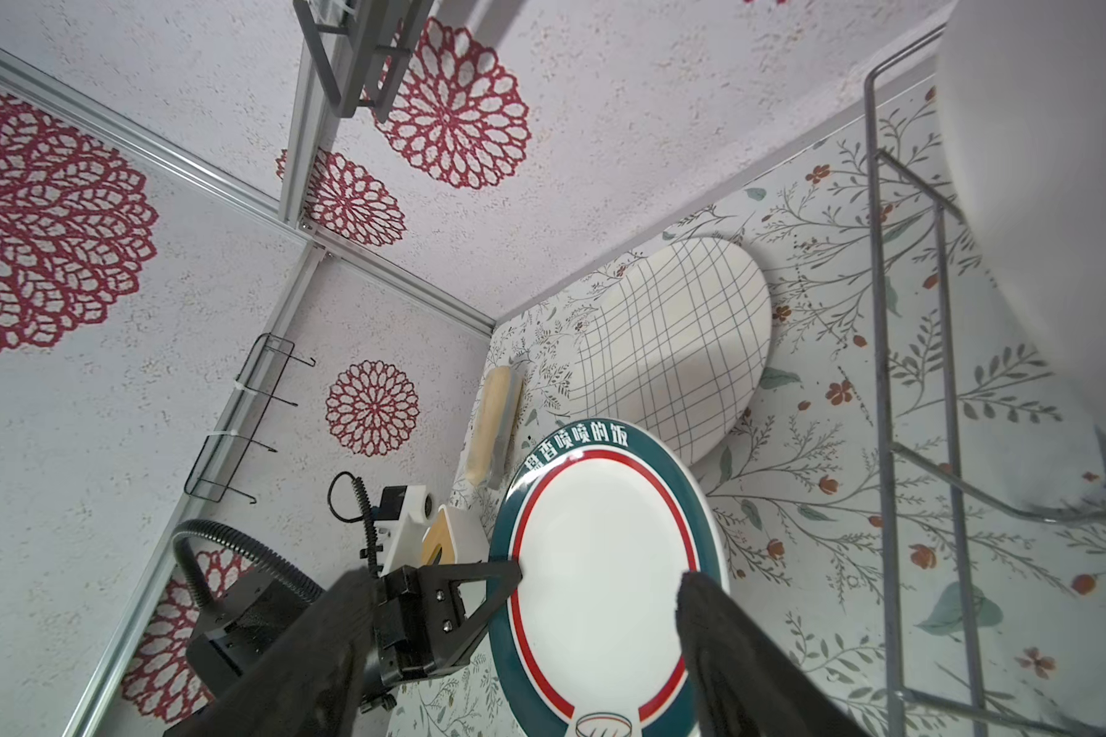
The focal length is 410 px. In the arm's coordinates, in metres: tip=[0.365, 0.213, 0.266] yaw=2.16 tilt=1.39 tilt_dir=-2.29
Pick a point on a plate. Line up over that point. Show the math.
Plate: pixel (668, 356)
Going straight down, the gripper lands at: (970, 713)
Offset right in the picture ≈ -0.080 m
Offset up in the picture ≈ 0.285 m
Picture right, in the arm's axes = (cos(yaw), sin(yaw)) = (cos(2.16), sin(2.16)) = (-0.556, 0.831)
Picture up, in the arm's axes = (-sin(yaw), cos(yaw)) = (-0.831, -0.556)
Move = offset right * picture right + offset up * picture up = -0.080 * (-0.556, 0.831) + 0.285 * (-0.831, -0.556) = (-0.192, -0.225) m
New position = tip + move = (0.365, 0.213) + (-0.192, -0.225) = (0.173, -0.012) m
Distance to move = sqrt((-0.192)^2 + (-0.225)^2) = 0.296 m
Lined up before the move (within 0.02 m)? 0.296 >= 0.02, so no
